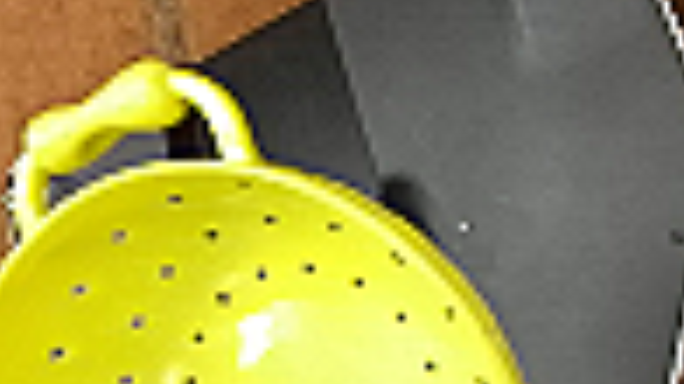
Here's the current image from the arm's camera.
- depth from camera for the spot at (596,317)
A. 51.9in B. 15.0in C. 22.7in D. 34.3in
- B
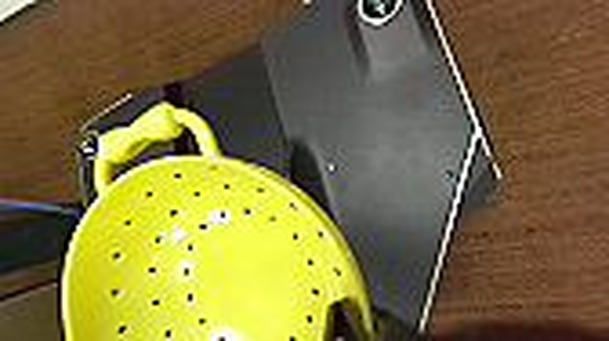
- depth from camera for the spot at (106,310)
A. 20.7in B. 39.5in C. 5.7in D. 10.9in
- C
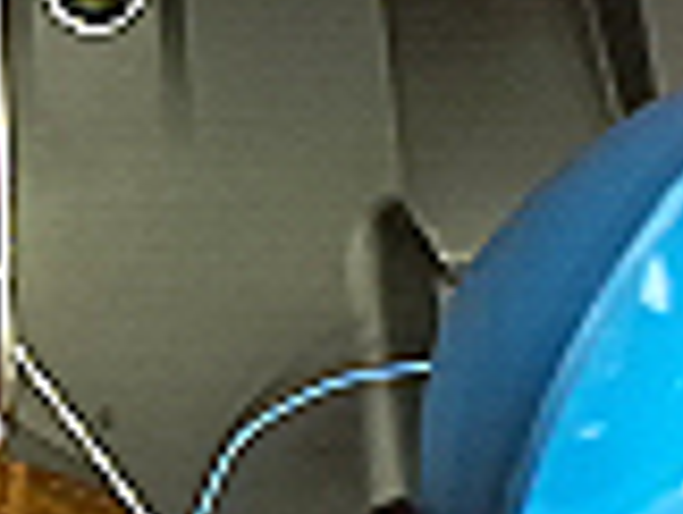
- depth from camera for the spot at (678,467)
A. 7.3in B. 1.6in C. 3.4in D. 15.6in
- A
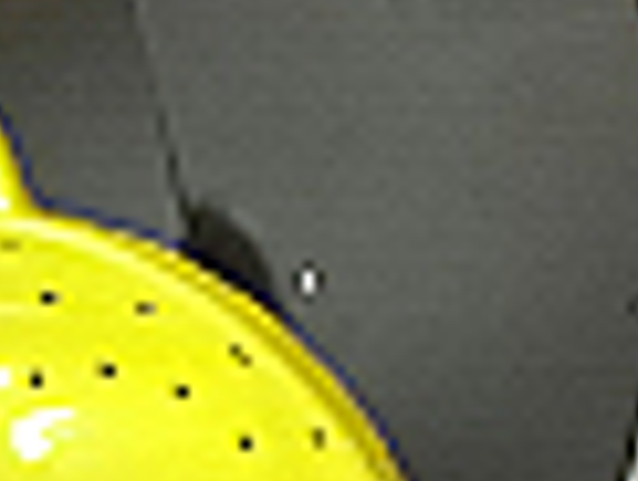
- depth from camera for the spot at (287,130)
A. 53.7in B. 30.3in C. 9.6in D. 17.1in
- D
